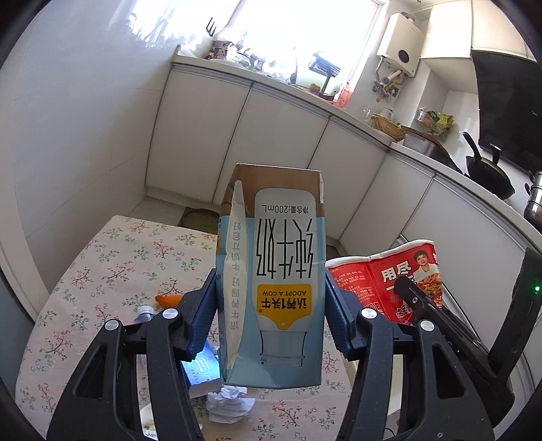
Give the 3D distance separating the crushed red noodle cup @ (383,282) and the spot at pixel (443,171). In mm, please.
779 mm.
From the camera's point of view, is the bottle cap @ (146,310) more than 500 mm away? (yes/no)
No.
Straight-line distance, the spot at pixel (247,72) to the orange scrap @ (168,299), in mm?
900 mm.
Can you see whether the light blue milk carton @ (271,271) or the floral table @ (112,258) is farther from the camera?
The floral table.
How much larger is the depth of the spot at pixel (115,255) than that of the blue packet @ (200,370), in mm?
150 mm.
